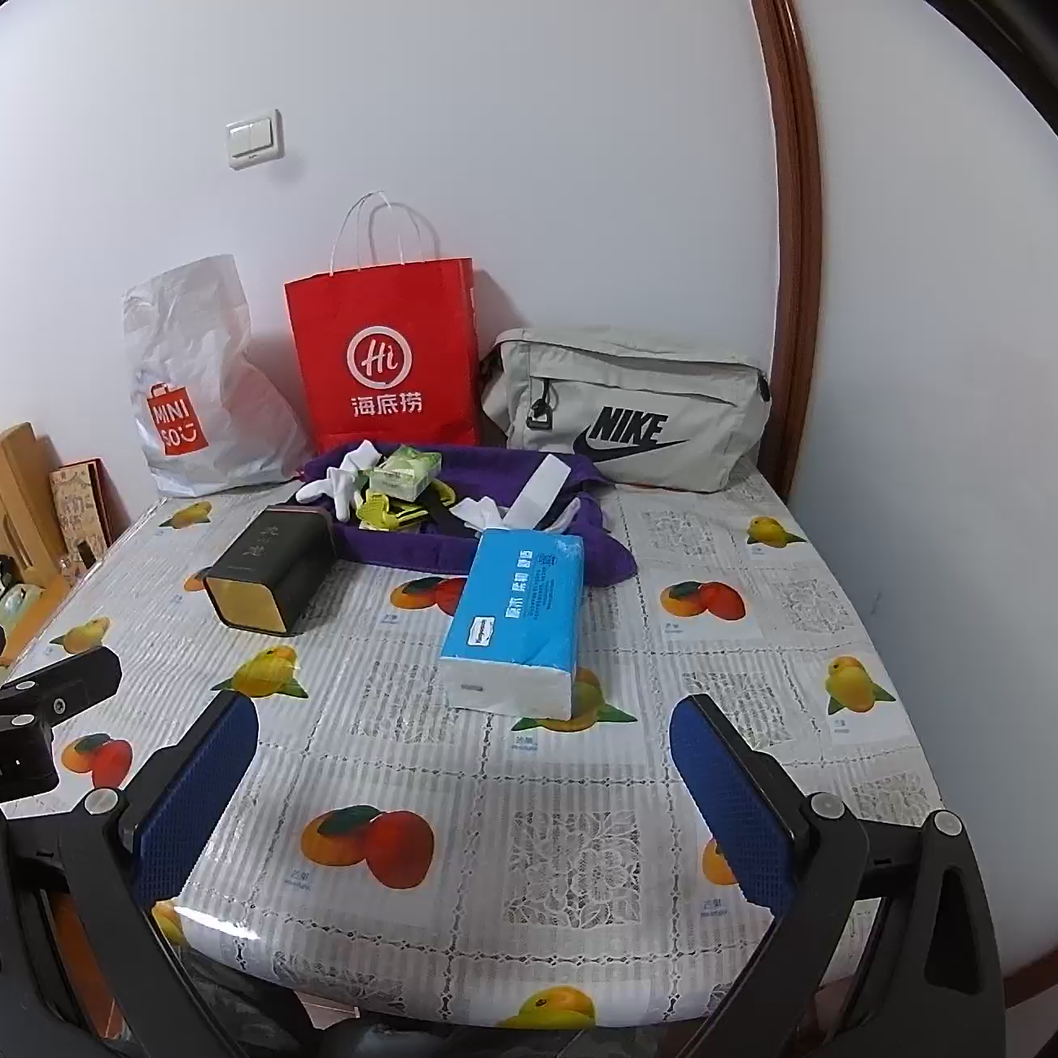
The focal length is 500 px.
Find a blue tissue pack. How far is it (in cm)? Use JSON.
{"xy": [510, 644], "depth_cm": 32.4}
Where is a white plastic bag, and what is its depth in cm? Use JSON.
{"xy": [216, 427], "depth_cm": 57.7}
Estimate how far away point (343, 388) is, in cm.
63.1
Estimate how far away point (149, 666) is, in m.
0.395
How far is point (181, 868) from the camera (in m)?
0.068
